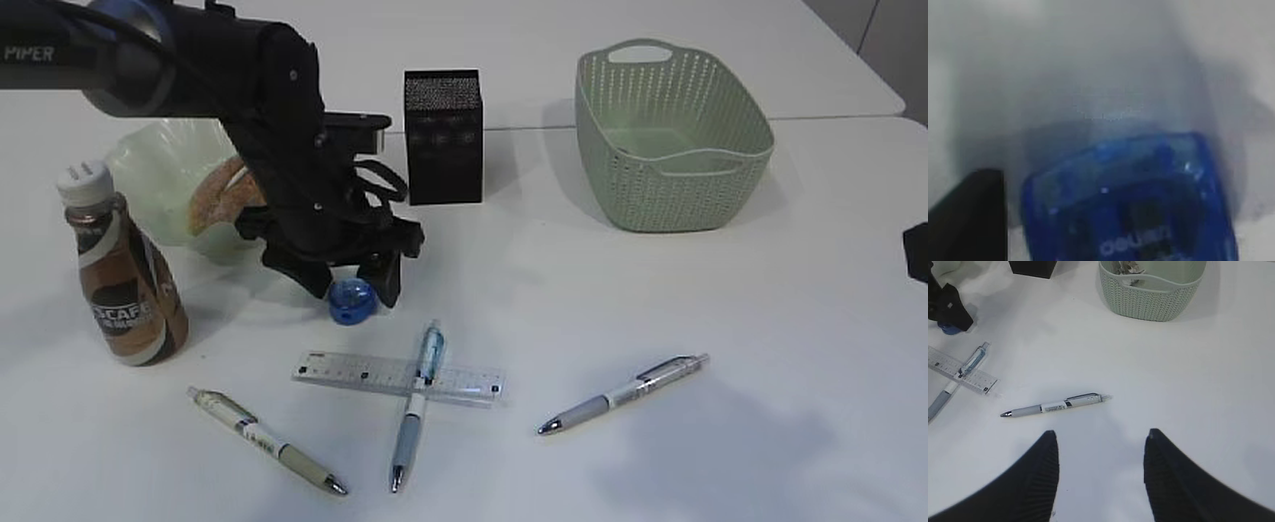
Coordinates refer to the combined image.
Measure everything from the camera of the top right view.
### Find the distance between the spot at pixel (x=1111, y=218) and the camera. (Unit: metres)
Maybe 0.114 metres.

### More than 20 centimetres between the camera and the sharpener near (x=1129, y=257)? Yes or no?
No.

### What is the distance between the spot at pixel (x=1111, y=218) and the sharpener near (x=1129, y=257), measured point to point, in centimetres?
It comes to 0.7 centimetres.

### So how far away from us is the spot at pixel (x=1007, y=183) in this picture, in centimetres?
13.1 centimetres or so.

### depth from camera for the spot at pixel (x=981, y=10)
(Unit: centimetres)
12.1 centimetres from the camera.

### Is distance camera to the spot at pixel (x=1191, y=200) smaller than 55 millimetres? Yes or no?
No.

